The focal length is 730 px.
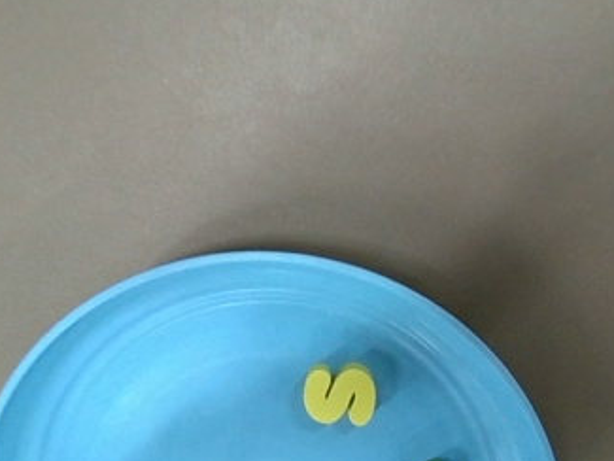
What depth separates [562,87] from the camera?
0.777ft

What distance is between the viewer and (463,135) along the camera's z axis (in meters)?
0.240

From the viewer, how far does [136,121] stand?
0.245m

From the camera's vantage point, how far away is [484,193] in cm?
24.2

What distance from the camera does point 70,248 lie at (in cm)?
25.2

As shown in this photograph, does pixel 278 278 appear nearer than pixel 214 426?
Yes

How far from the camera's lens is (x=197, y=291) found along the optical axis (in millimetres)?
236

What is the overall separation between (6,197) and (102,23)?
67 mm

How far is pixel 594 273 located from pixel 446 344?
5.9 centimetres

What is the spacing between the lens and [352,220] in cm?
24.6

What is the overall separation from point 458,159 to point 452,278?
40 millimetres

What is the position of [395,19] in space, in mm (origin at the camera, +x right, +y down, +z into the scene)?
(29, -68, 237)

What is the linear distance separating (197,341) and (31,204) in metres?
0.073

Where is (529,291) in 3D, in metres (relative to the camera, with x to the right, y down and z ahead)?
(0.076, 0.021, 0.246)

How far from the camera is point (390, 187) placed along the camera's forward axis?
24.4 cm

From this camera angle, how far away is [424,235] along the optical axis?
0.245 metres

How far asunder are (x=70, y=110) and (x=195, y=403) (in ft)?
0.351

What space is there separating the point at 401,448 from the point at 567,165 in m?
0.111

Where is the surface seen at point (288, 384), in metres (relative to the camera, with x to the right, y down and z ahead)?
(-0.006, 0.053, 0.249)
